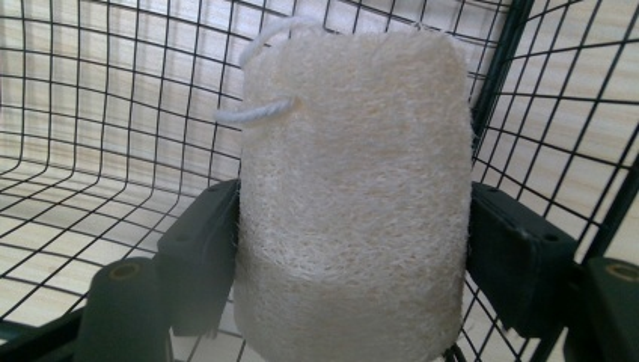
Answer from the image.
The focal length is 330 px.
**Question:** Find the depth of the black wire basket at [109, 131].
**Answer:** About 155 millimeters

